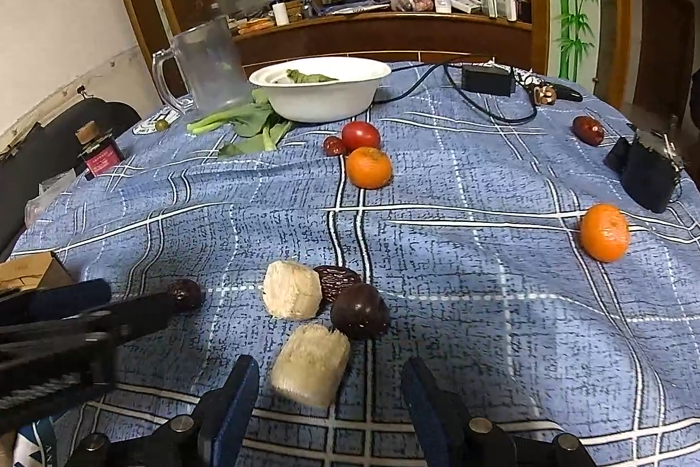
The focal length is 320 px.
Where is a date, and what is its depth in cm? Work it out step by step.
Location: (337, 280)
Edges: (320, 286), (358, 274)
Size in the image = √((358 - 320)² + (286 - 274)²) = 40 px
Physical size ≈ 1.9 cm
Distance = focal length · physical size / size in the image = 320 · 1.9 / 40 = 15.2 cm
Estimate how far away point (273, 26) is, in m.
0.730
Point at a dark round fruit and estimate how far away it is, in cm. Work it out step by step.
Location: (359, 311)
Edges: (346, 287), (371, 338)
Size in the image = √((371 - 346)² + (338 - 287)²) = 57 px
Physical size ≈ 2.5 cm
Distance = focal length · physical size / size in the image = 320 · 2.5 / 57 = 14.0 cm
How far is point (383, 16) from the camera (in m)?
0.583
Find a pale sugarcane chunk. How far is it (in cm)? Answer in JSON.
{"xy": [310, 371], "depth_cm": 11.5}
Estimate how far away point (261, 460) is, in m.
0.115
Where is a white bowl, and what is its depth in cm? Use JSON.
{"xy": [321, 88], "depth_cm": 24.9}
